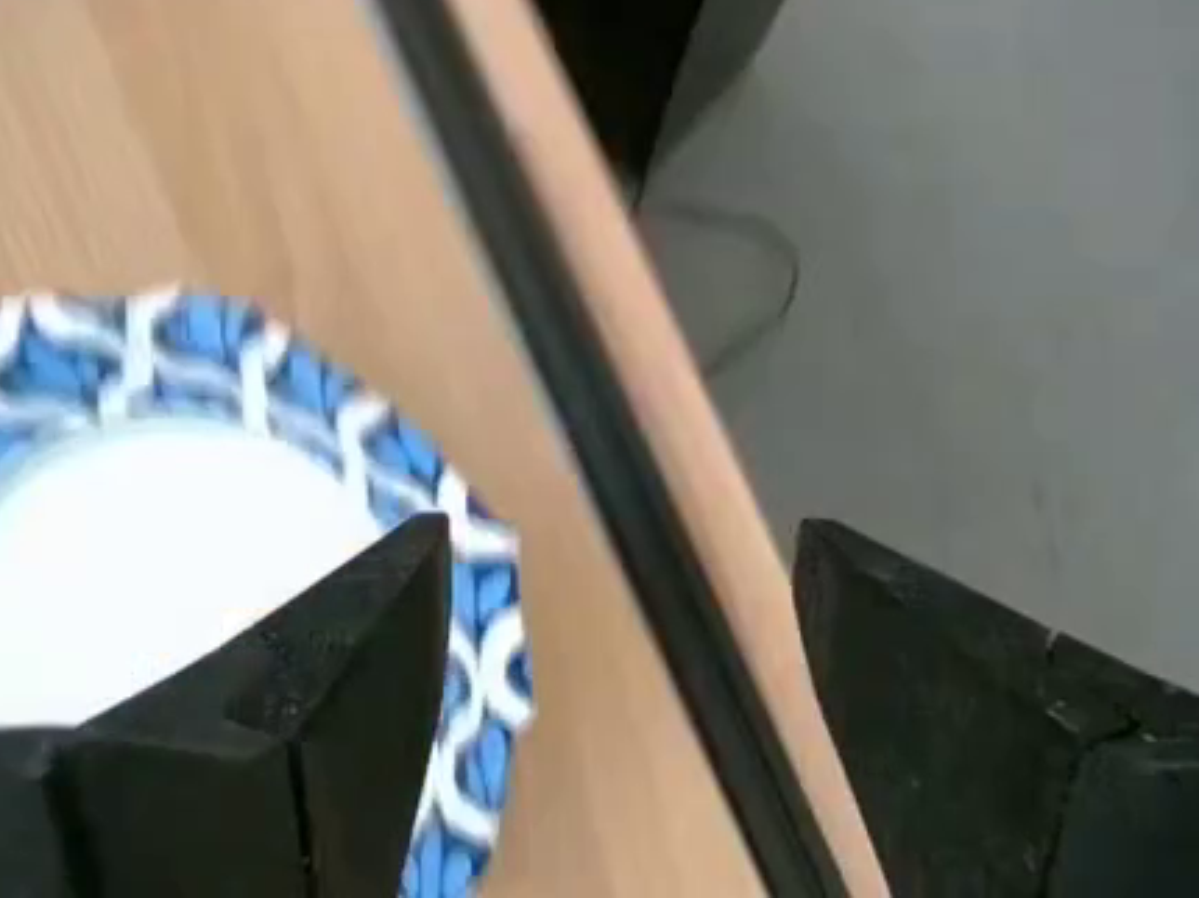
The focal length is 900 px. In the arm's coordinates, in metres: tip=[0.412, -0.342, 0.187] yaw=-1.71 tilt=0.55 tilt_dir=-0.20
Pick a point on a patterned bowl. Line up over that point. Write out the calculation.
Patterned bowl: pixel (96, 469)
Where the gripper would land: (557, 565)
Gap right in the image ≈ -0.098 m
Gap up in the image ≈ 0.018 m
Image right, in the arm's axes = (cos(yaw), sin(yaw)) = (cos(-1.71), sin(-1.71)) = (-0.139, -0.990)
Image up, in the arm's axes = (-sin(yaw), cos(yaw)) = (0.990, -0.139)
Move = gap right × image right + gap up × image up = -0.098 × (-0.139, -0.990) + 0.018 × (0.990, -0.139) = (0.031, 0.095) m
Goal = tip + move = (0.412, -0.342) + (0.031, 0.095) = (0.443, -0.247) m
Distance to move = √(0.031² + 0.095²) = 0.100 m
Lined up before moving (within 0.02 m)? 0.100 ≥ 0.02, so no
